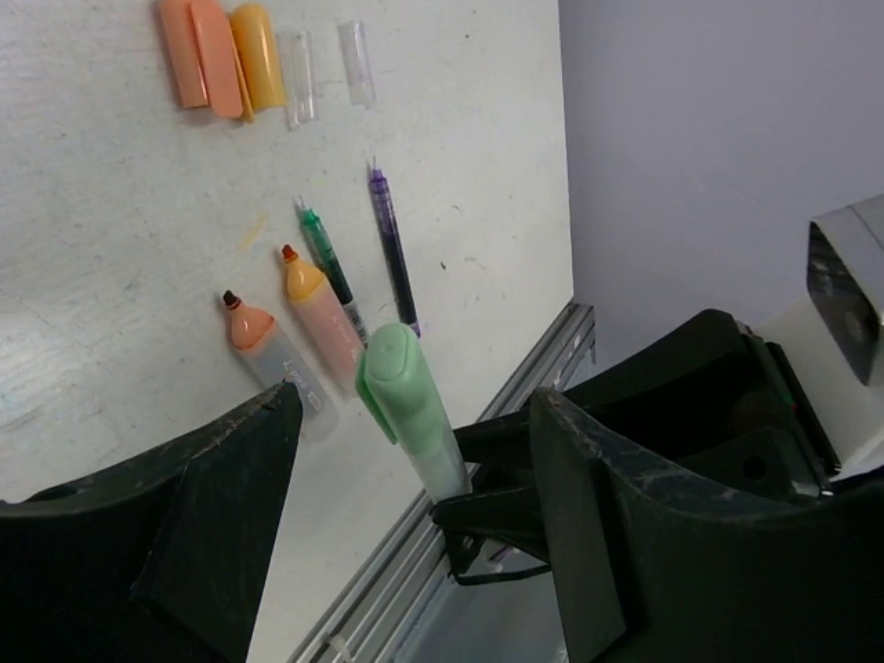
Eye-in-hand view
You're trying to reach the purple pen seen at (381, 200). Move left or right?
Left.
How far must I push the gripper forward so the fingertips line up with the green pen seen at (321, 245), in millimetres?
Roughly 134 millimetres.
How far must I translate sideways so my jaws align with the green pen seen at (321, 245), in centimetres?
Left 5.3 centimetres.
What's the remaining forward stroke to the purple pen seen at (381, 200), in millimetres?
Roughly 185 millimetres.
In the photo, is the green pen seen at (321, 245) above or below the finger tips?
Above.
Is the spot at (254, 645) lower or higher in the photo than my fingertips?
Lower.
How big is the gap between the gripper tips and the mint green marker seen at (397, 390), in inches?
Roughly 0.2 inches.
